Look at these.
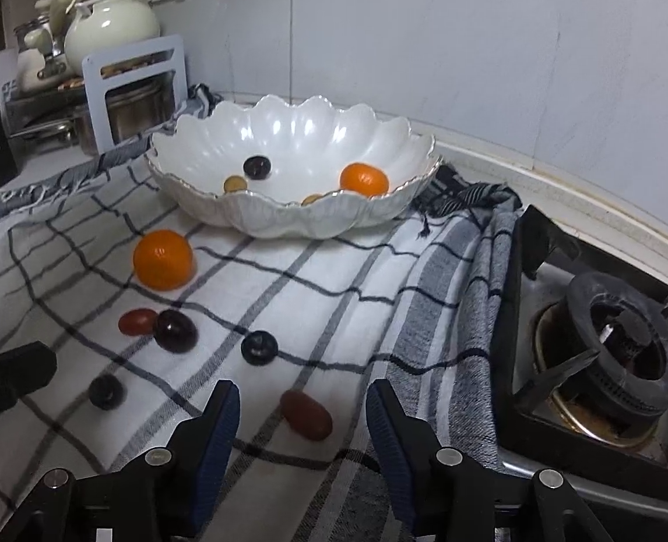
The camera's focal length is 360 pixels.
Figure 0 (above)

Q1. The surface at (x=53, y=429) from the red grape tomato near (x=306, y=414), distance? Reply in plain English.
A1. Between the surface at (x=53, y=429) and the red grape tomato near (x=306, y=414), the distance is 6.0 in.

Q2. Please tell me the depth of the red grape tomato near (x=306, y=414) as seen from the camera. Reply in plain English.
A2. From where the picture was taken, the red grape tomato near (x=306, y=414) is about 6.7 in away.

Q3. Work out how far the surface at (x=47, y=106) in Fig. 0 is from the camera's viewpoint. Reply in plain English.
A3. The camera sees the surface at (x=47, y=106) in Fig. 0 at a depth of 21.4 in.

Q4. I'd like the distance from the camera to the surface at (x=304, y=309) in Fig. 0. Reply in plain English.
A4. Measured from the camera, the surface at (x=304, y=309) in Fig. 0 is 9.5 in away.

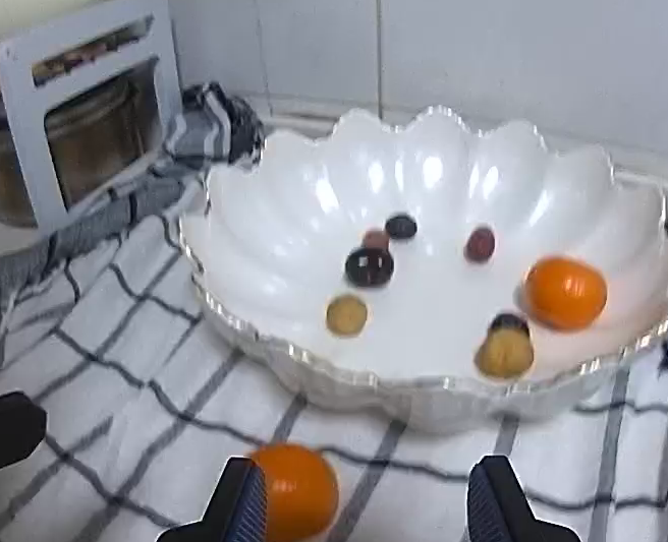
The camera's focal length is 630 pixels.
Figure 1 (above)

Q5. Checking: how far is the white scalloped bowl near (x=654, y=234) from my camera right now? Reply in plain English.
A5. Along the camera's viewing axis, the white scalloped bowl near (x=654, y=234) is 13.2 in out.

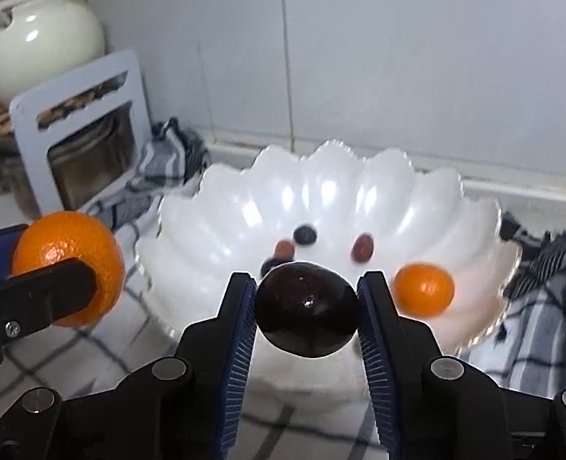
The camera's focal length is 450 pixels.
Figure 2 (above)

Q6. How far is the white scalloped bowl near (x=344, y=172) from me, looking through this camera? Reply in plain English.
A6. The depth at the white scalloped bowl near (x=344, y=172) is 16.9 in.

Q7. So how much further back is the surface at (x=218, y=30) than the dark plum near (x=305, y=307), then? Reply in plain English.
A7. Relative to the dark plum near (x=305, y=307), the surface at (x=218, y=30) is further back by 12.9 in.

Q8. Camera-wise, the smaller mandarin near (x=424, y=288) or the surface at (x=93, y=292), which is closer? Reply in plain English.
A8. Out of the smaller mandarin near (x=424, y=288) and the surface at (x=93, y=292), closest to the camera is the surface at (x=93, y=292).

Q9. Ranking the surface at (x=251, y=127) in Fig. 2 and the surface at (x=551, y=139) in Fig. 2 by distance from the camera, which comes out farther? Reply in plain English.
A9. Of the surface at (x=251, y=127) in Fig. 2 and the surface at (x=551, y=139) in Fig. 2, the one sitting further away is the surface at (x=251, y=127) in Fig. 2.

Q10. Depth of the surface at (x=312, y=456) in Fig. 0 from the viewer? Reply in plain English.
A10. In camera coordinates, the surface at (x=312, y=456) in Fig. 0 has a depth of 6.4 in.

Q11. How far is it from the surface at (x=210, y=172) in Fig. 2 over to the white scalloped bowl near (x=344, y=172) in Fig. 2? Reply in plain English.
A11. The distance from the surface at (x=210, y=172) in Fig. 2 to the white scalloped bowl near (x=344, y=172) in Fig. 2 is 5.1 in.

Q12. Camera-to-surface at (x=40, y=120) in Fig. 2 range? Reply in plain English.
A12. From where the picture was taken, the surface at (x=40, y=120) in Fig. 2 is about 15.5 in away.

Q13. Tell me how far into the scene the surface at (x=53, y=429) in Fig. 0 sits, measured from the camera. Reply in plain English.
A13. From the lens, the surface at (x=53, y=429) in Fig. 0 is about 5.8 in away.

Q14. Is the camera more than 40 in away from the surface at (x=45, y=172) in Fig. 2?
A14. nope

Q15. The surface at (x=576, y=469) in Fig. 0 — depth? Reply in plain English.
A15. The distance from the camera to the surface at (x=576, y=469) in Fig. 0 is 5.2 in.

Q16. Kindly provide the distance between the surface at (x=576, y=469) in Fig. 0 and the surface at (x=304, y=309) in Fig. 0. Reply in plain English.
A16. The distance from the surface at (x=576, y=469) in Fig. 0 to the surface at (x=304, y=309) in Fig. 0 is 7.8 in.

